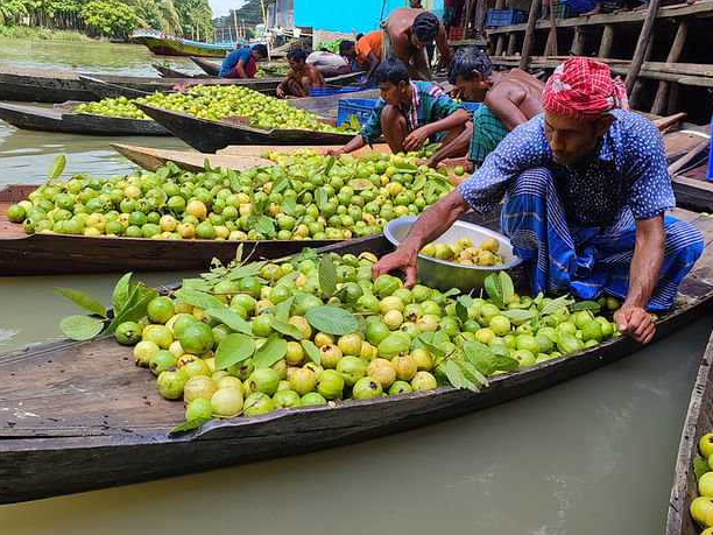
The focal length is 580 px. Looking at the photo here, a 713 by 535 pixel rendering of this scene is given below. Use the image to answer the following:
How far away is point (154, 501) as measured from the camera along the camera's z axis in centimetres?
210

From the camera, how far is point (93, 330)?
90.1 inches

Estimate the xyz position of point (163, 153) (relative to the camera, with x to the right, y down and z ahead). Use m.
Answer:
(-1.76, -1.04, 5.32)

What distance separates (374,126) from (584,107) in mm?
3614

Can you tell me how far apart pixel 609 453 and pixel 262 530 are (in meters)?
1.47

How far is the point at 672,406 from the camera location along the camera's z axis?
274cm

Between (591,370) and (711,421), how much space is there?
77 centimetres

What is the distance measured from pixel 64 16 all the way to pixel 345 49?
4134 cm

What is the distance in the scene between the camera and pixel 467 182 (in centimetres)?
275

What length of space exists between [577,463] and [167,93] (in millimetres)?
9558

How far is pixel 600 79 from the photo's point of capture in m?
2.11

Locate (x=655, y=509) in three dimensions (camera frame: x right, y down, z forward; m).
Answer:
(1.12, 0.90, 2.14)

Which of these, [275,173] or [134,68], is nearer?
[275,173]

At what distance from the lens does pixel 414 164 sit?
15.4 feet

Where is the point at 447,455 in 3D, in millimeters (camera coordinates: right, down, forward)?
(381, 779, 2401)

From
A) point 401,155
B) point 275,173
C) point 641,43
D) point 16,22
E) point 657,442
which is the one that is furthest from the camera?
point 16,22

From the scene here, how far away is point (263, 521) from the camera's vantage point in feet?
6.73

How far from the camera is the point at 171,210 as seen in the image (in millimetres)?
3810

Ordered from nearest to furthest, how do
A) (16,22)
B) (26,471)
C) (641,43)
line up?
1. (26,471)
2. (641,43)
3. (16,22)

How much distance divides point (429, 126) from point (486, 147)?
0.73 meters

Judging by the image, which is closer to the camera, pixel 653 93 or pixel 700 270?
pixel 700 270

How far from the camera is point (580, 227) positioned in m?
3.01

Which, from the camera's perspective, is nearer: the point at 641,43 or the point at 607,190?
the point at 607,190
